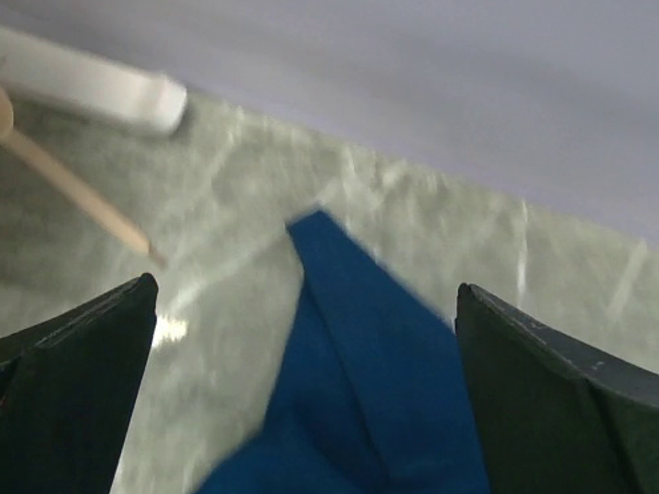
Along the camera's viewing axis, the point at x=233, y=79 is 30.2 cm out.
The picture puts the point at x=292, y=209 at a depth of 31.1 cm.
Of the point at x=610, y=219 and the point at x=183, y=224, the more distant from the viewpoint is the point at x=610, y=219.
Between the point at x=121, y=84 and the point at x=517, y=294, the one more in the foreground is the point at x=121, y=84.
